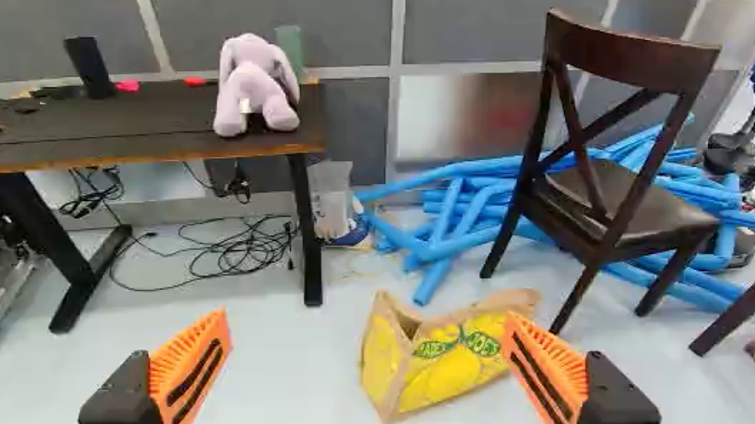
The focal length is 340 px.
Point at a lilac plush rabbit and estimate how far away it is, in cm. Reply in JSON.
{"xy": [251, 86], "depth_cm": 82.6}
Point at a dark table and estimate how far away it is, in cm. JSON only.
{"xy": [113, 129], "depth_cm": 91.1}
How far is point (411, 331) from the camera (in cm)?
91.6
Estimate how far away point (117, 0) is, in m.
1.06
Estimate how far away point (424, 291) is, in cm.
125.4
